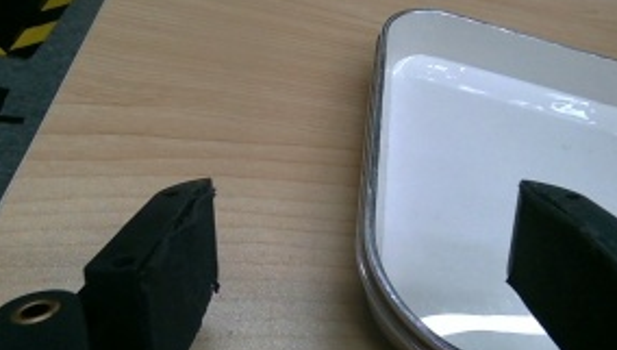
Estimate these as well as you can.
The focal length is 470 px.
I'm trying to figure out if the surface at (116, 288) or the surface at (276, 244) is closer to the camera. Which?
The surface at (116, 288)

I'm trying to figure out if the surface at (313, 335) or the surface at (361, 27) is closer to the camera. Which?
The surface at (313, 335)

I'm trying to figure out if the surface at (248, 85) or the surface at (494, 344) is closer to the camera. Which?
The surface at (494, 344)

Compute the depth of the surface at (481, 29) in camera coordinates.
Around 0.196 meters

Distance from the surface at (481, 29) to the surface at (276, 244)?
Around 0.130 meters

